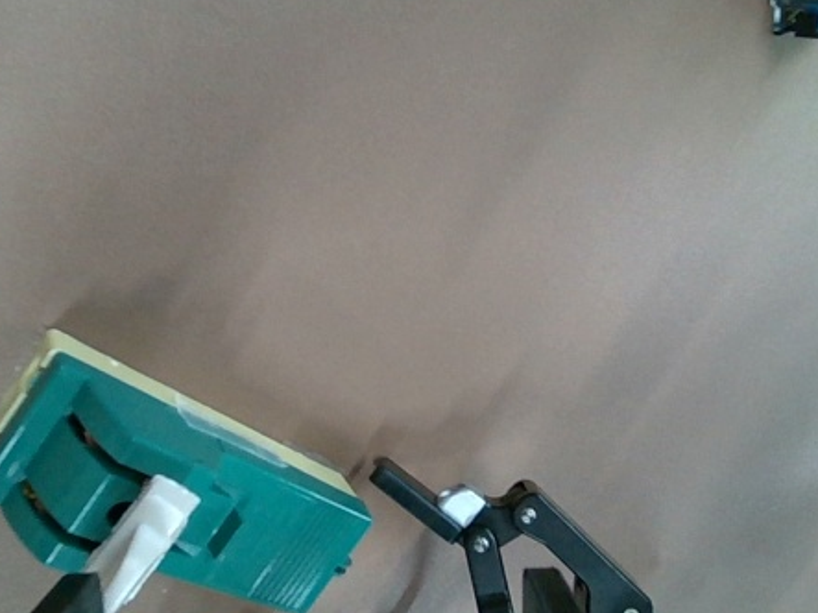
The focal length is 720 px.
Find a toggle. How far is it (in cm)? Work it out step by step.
Location: (144, 551)
Opposite edges: (113, 531), (159, 565)
Apparent span = √((159 − 113)² + (565 − 531)²) = 57 px
Actual span ≈ 1.3 cm
Depth = focal length × actual span ÷ apparent span = 720 × 1.3 ÷ 57 = 16.4 cm
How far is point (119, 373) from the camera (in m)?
0.20
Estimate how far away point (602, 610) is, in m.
0.26
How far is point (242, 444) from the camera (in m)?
0.22
